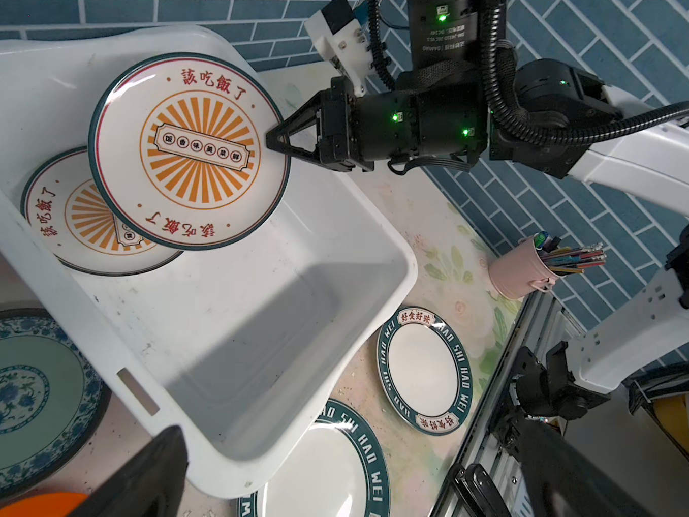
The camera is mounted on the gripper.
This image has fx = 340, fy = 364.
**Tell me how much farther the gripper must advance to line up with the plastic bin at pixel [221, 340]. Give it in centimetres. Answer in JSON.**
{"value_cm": 26.1}

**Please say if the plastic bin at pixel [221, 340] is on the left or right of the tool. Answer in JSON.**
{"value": "left"}

